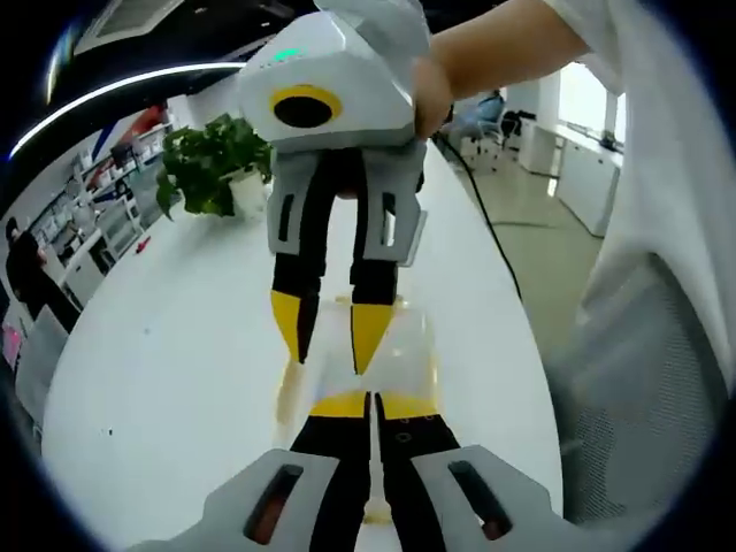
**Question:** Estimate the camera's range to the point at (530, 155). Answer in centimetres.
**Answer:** Depth: 255.8 cm.

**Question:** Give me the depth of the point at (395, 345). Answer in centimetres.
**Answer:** About 26.0 cm.

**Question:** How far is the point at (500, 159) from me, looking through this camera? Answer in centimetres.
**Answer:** 316.5 cm from the camera.

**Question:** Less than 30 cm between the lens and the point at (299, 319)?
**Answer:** yes

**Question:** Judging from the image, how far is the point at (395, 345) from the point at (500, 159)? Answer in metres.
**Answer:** Looks like 4.012 m.

